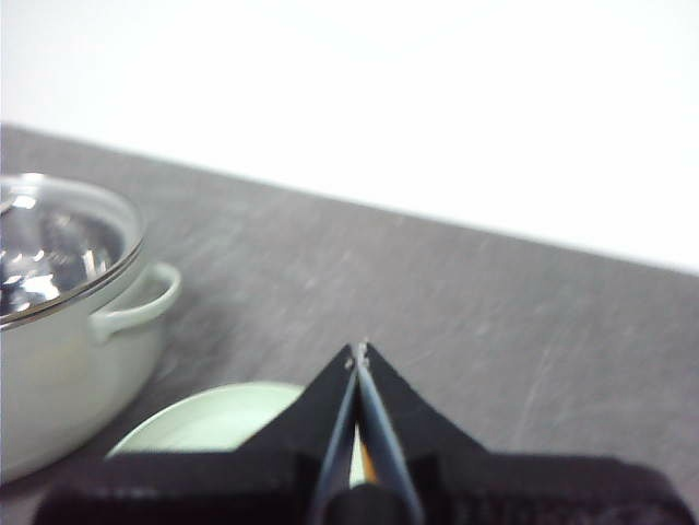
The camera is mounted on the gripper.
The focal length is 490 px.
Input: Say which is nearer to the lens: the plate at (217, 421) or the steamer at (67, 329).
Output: steamer
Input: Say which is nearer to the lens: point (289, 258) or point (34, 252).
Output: point (34, 252)
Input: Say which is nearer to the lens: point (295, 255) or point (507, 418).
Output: point (507, 418)
